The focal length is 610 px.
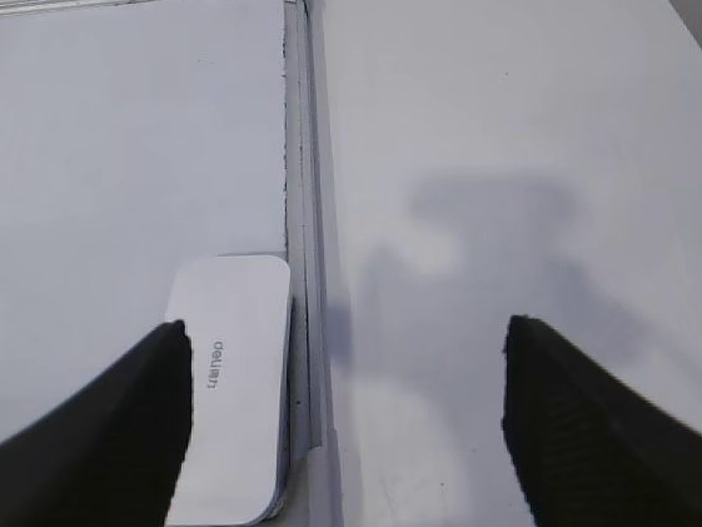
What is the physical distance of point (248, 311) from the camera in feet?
0.989

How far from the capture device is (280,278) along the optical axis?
313mm

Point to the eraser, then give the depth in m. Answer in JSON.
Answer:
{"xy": [233, 384], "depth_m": 0.278}

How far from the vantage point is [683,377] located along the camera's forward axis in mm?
305

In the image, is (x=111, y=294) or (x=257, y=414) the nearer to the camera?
(x=257, y=414)

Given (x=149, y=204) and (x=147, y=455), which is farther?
(x=149, y=204)

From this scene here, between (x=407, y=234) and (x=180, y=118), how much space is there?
0.186 m

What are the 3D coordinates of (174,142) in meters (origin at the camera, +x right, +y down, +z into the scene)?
(-0.120, -0.083, 0.415)

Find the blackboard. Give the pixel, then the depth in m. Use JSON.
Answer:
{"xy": [99, 128], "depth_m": 0.429}

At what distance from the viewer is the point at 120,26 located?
1.618 ft

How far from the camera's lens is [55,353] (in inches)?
13.07

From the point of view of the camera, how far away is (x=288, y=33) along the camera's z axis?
18.63 inches

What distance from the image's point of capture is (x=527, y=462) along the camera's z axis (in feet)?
0.359

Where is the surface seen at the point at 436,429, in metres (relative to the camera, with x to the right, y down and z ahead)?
(0.041, 0.079, 0.299)

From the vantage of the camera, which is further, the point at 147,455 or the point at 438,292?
the point at 438,292

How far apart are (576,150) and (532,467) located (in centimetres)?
32.4

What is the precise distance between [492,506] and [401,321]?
10.0 centimetres

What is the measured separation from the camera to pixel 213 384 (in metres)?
0.278
